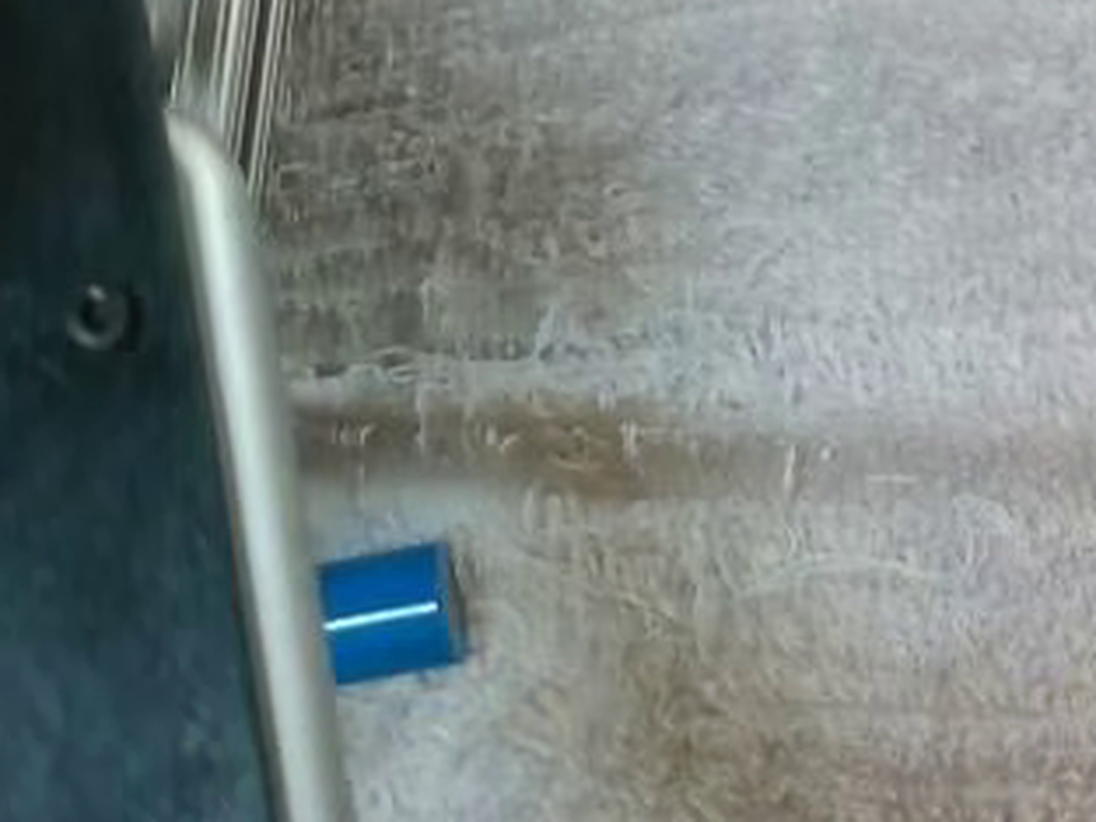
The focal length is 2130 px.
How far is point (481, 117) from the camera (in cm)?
31.7
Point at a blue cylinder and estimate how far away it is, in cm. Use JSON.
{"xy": [393, 624], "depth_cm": 29.8}
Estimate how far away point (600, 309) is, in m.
0.310
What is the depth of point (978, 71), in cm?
30.0
